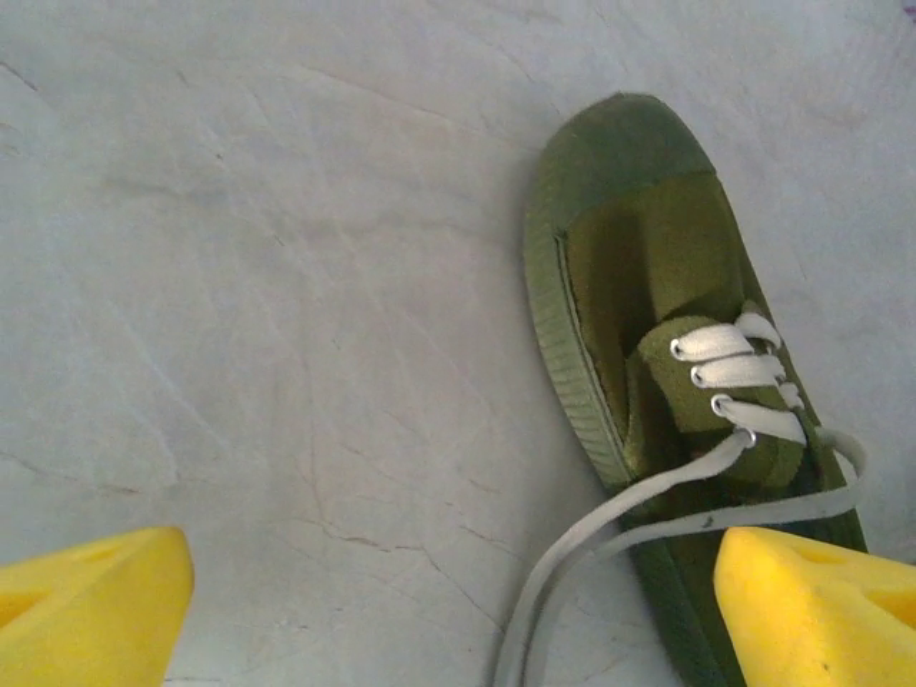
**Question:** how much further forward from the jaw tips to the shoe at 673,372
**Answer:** 10.1 cm

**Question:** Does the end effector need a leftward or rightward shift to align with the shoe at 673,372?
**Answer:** right

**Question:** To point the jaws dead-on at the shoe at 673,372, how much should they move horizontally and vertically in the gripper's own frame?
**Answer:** right by 7.6 cm and down by 2.1 cm

